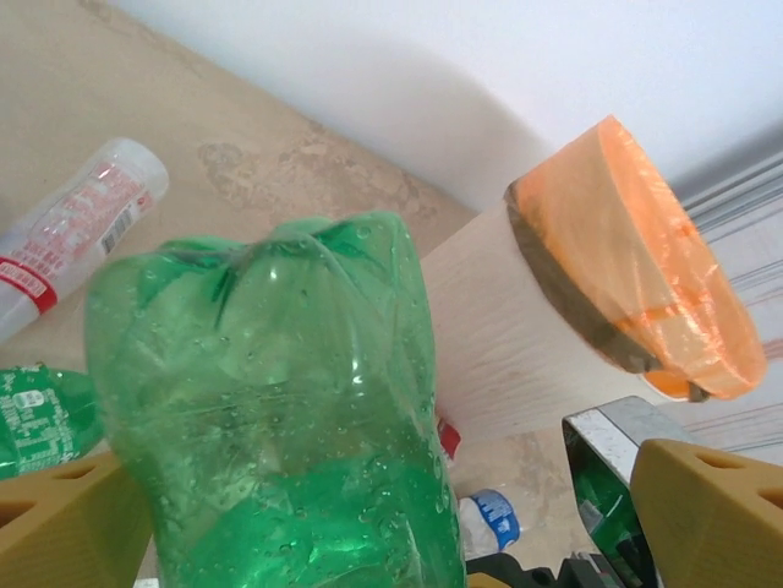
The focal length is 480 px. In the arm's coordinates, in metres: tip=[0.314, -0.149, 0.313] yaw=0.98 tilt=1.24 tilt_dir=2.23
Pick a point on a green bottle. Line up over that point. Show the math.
Green bottle: at (229, 423)
Where the gripper would land: (34, 587)
Error right in the picture ≈ -0.035 m, ignoring height (the point only appears right of the landing spot because of the viewpoint)
Error up in the picture ≈ 0.000 m
Picture right, in the arm's axes = (cos(yaw), sin(yaw)) = (cos(0.98), sin(0.98)) = (0.557, 0.830)
Picture up, in the arm's axes = (-sin(yaw), cos(yaw)) = (-0.830, 0.557)
Move = error right × picture right + error up × picture up = -0.035 × (0.557, 0.830) + 0.000 × (-0.830, 0.557) = (-0.019, -0.029) m
Goal = tip + move = (0.314, -0.149) + (-0.019, -0.029) = (0.295, -0.178) m
Distance to move = √((-0.019)² + (-0.029)²) = 0.035 m
Already lined up (within 0.02 m)? 0.035 ≥ 0.02, so no
